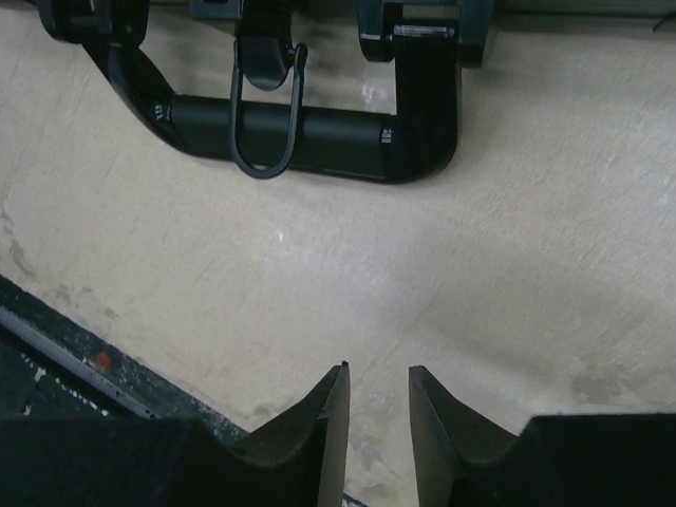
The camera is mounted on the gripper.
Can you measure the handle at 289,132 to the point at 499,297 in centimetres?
9.7
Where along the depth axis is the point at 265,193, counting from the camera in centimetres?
20.4
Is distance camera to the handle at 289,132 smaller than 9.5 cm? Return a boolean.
false
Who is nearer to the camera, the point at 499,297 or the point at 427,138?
point at 427,138
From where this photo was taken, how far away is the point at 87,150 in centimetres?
24.5
